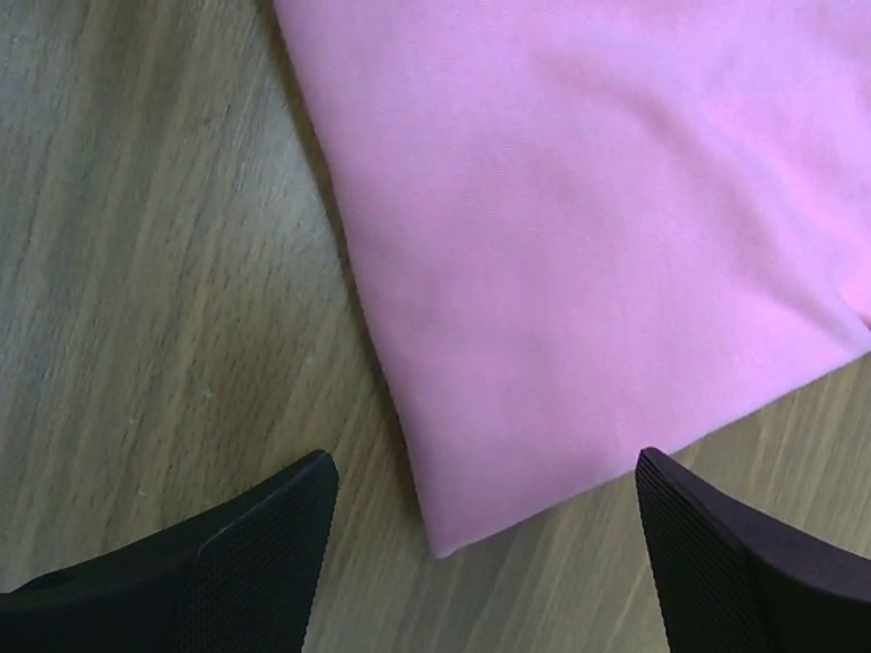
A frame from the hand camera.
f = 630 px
camera-to-cloth at column 633, row 216 distance (inches): 7.0
the cloth at column 633, row 216 left/right of gripper: right
